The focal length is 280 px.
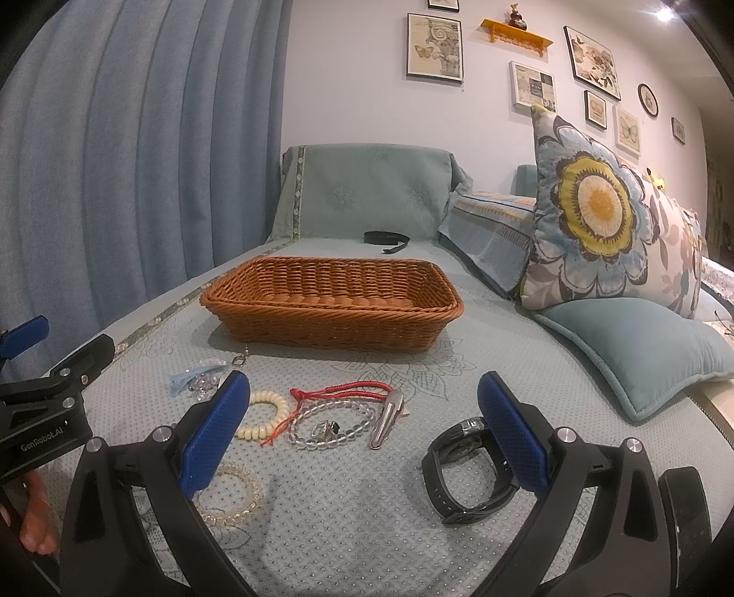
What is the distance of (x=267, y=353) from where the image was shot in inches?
11.51

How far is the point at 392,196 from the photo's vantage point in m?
1.16

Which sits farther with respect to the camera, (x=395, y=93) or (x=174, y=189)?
(x=395, y=93)

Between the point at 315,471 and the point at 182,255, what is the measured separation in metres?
0.73

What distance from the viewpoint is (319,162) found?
1.16 m

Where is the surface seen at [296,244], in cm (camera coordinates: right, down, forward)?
(-25.8, -20.4, 102.3)

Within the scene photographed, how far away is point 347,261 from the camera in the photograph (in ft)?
1.40

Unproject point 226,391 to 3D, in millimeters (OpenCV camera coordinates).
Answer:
(-49, 33, 88)

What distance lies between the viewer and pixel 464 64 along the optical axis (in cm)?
105.0

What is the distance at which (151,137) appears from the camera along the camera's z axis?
46.6 cm

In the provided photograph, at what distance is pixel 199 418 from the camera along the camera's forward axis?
71 millimetres

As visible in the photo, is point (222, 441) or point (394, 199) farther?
point (394, 199)

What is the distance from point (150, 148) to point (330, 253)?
621 mm

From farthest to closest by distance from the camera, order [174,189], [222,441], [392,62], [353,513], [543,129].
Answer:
[392,62] > [174,189] > [543,129] > [353,513] > [222,441]

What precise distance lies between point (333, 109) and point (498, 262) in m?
1.16

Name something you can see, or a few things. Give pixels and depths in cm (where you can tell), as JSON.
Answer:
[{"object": "teal cushion", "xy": [642, 353]}, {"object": "empty brown wicker basket", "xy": [330, 301]}, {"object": "silver hair clip", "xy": [386, 418], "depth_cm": 20.3}, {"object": "pale bead bracelet", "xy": [229, 500]}, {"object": "black strap", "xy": [388, 239], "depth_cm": 107.7}, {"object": "cream bead bracelet", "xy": [265, 414]}]

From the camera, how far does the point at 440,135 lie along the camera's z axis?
1213 mm

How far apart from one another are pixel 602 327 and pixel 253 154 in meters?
1.26
